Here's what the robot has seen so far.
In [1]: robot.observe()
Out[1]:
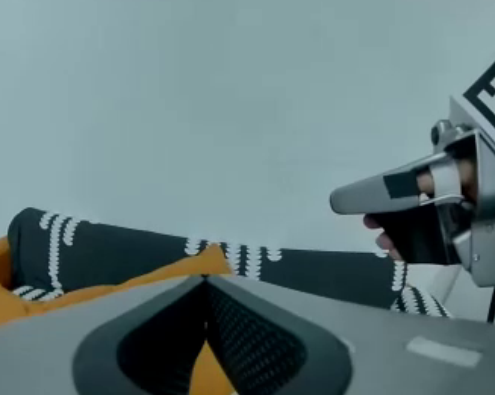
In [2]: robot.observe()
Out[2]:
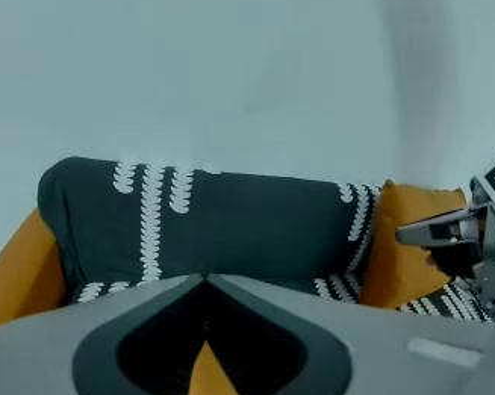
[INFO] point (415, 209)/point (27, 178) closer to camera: Point (27, 178).
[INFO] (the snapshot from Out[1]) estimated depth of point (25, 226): 0.66 meters.
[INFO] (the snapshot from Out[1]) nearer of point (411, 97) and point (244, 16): Point (244, 16).
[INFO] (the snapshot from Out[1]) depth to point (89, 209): 0.73 meters.
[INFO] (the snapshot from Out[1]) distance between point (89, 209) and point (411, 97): 1.23 meters.
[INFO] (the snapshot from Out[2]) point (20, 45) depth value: 0.28 meters.
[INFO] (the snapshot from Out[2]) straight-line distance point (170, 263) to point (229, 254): 0.16 meters.
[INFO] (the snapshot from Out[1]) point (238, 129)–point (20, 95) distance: 0.91 meters.
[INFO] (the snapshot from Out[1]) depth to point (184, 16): 0.58 meters.
